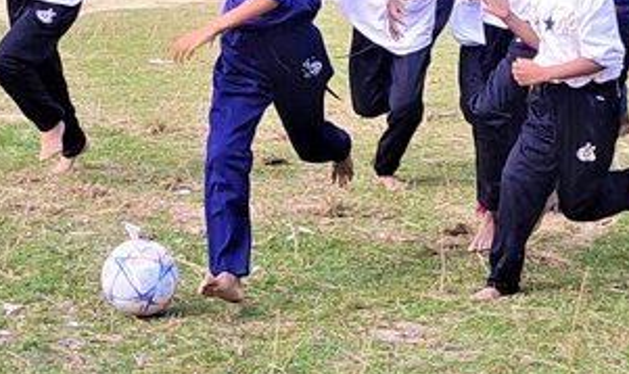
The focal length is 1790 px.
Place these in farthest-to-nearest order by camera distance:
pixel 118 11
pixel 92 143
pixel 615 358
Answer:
pixel 118 11 > pixel 92 143 > pixel 615 358

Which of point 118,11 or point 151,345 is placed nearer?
point 151,345

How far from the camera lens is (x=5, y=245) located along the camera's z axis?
6227 millimetres

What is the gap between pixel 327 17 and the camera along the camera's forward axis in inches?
555

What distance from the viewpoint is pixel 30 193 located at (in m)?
7.16

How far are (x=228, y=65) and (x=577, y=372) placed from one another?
1563mm

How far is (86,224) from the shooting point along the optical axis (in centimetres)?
662

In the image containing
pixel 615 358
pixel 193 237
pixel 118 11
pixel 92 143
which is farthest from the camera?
pixel 118 11

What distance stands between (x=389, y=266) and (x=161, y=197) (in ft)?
4.68

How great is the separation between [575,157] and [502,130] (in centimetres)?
60

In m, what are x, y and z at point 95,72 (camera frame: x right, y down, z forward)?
(-1.34, -0.70, 10.89)

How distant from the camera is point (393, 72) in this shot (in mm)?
7396

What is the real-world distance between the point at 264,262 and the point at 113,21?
795 centimetres

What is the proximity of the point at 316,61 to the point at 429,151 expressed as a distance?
262 centimetres

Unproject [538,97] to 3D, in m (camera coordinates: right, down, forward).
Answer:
(0.71, -0.28, 5.68)

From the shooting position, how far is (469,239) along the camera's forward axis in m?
6.52

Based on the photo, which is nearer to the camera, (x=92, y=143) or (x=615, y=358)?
(x=615, y=358)

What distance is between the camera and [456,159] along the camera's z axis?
318 inches

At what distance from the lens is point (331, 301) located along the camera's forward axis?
5550 mm

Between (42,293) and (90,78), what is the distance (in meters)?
5.13

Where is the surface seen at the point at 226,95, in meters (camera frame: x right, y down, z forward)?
(-0.28, -0.29, 5.64)

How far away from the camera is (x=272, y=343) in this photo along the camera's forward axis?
16.6 feet
